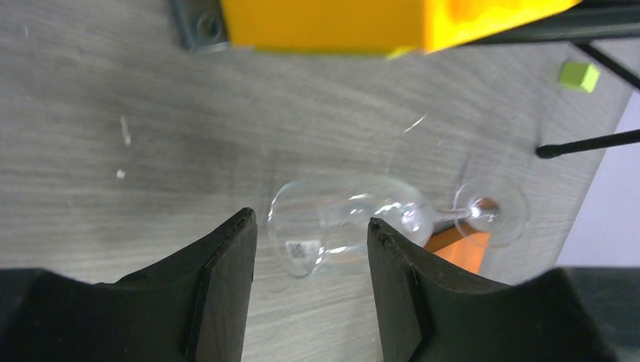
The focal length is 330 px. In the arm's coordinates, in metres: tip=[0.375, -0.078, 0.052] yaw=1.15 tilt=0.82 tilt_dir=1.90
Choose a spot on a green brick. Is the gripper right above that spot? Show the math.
Green brick: at (579, 73)
Going straight down, the gripper lands at: (268, 195)
Gap right in the picture ≈ 0.399 m
Gap up in the picture ≈ 0.060 m
Picture right, in the arm's axes = (cos(yaw), sin(yaw)) = (cos(1.15), sin(1.15)) = (0.408, 0.913)
Picture up, in the arm's axes = (-sin(yaw), cos(yaw)) = (-0.913, 0.408)
Move = gap right × picture right + gap up × picture up = 0.399 × (0.408, 0.913) + 0.060 × (-0.913, 0.408) = (0.108, 0.389) m
New position = tip + move = (0.375, -0.078) + (0.108, 0.389) = (0.483, 0.311) m
Distance to move = √(0.108² + 0.389²) = 0.404 m
Lined up (within 0.02 m)? 0.404 ≥ 0.02, so no
